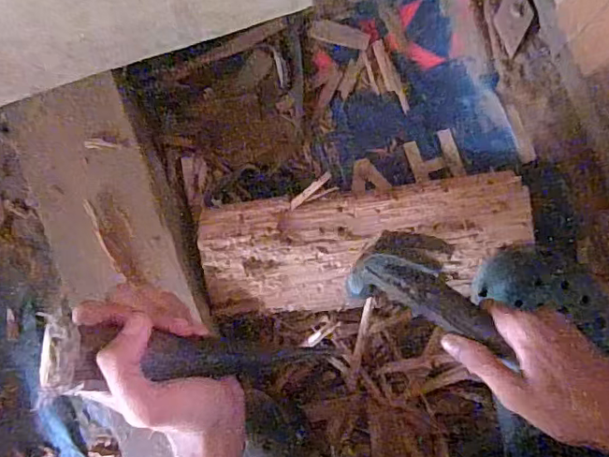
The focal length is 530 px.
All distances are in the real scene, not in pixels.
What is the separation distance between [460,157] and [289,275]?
8.12 inches

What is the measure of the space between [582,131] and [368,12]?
0.761ft

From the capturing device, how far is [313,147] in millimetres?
540

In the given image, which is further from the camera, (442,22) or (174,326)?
(442,22)

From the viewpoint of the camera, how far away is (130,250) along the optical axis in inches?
18.61

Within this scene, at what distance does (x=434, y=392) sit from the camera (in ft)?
1.618

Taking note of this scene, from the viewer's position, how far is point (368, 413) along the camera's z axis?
501 mm

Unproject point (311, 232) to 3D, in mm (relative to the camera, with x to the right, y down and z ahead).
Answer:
(7, 4, 479)

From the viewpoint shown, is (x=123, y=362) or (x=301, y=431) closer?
(x=123, y=362)

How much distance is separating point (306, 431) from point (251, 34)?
1.273 feet

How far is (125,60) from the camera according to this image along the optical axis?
47.3 cm

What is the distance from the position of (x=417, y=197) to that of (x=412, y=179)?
0.057 m

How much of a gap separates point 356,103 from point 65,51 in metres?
0.276

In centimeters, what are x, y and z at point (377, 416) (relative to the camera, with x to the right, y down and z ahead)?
(6.8, 17.6, 50.0)

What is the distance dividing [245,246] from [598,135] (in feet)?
1.077

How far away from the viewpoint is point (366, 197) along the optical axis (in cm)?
48.9

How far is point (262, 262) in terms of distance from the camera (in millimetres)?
479

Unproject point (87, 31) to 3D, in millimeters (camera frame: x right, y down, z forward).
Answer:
(-176, -160, 422)

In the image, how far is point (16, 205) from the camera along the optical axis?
533 mm

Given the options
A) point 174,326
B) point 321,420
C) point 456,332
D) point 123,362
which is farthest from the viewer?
point 321,420

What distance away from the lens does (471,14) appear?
0.522 m

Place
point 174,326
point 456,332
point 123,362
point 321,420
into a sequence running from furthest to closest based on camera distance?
point 321,420, point 456,332, point 174,326, point 123,362

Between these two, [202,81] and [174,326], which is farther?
[202,81]
